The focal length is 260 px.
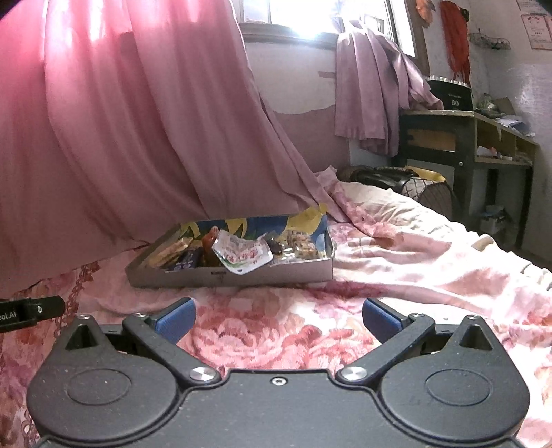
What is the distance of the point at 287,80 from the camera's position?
0.71m

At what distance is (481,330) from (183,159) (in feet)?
2.11

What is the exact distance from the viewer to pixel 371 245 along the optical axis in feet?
1.53

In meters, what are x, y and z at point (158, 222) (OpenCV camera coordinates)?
(-0.307, -0.040, 0.613)

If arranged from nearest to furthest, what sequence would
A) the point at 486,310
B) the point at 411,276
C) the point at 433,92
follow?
the point at 486,310
the point at 411,276
the point at 433,92

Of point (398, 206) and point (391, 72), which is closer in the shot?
point (398, 206)

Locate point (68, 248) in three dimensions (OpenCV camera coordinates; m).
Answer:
(-0.528, 0.026, 0.490)

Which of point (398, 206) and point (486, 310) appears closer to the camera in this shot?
point (486, 310)

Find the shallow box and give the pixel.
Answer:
[240,279]

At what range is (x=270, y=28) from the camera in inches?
24.55

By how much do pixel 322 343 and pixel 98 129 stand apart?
64.5cm

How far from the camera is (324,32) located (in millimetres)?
687

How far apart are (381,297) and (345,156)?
0.65m

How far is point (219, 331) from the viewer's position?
11.93 inches

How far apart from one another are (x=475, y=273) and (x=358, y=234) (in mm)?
247

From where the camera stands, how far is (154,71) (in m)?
0.47

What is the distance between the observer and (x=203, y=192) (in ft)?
2.15

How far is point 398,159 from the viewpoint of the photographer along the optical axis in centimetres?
89.2
